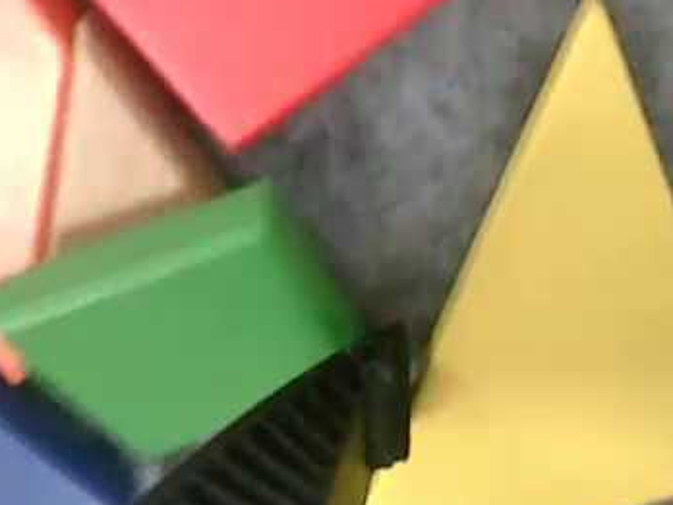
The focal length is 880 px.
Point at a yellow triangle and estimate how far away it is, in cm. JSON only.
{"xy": [581, 401], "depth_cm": 12.3}
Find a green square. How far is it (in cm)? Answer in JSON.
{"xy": [169, 324], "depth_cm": 10.9}
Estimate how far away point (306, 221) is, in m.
0.117
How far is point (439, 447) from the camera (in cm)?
12.8
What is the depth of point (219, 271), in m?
0.104
